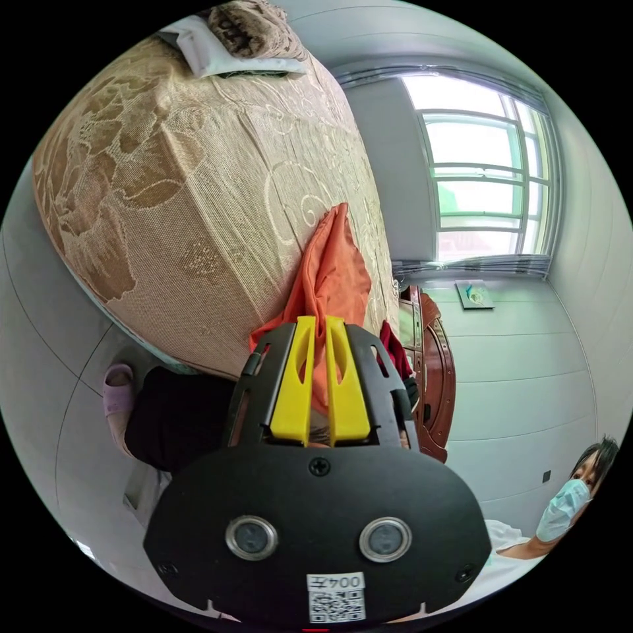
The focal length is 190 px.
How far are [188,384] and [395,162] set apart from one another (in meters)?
2.88

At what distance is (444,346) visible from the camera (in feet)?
6.52

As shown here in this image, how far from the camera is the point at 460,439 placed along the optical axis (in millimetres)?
1318

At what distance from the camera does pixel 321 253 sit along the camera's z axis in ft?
1.11

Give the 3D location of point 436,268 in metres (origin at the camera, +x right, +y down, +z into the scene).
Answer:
(1.914, -0.889, 2.665)

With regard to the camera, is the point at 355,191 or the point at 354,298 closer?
the point at 354,298

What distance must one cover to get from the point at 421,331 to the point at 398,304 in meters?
0.52

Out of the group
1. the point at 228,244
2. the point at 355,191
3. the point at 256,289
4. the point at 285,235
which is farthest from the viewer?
the point at 355,191

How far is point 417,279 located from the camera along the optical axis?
9.488 feet

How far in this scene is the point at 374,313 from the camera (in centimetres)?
102.4

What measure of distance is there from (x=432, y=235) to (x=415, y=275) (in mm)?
732

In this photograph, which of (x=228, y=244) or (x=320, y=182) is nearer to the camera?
(x=228, y=244)

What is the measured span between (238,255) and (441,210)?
3.19 m

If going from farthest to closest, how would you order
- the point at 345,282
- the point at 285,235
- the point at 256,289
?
1. the point at 345,282
2. the point at 285,235
3. the point at 256,289

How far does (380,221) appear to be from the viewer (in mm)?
1478

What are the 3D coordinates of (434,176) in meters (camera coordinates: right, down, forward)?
(1.535, -1.969, 1.759)

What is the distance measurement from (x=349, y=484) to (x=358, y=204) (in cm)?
93.6

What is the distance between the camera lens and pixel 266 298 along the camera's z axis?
22.7cm

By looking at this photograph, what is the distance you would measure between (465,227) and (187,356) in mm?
3472

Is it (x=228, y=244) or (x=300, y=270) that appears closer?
(x=228, y=244)

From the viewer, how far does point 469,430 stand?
1323 mm

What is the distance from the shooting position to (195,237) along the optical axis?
5.59 inches

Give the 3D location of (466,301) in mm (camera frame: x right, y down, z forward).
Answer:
(2202, -313, 2291)
